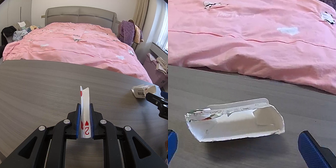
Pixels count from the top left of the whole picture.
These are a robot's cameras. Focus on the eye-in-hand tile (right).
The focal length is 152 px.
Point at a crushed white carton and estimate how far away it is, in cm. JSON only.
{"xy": [235, 124], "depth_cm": 12.9}
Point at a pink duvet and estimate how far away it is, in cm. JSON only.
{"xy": [238, 28], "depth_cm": 49.2}
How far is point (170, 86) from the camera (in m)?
0.209
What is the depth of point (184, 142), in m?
0.155
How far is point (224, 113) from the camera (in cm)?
13.1
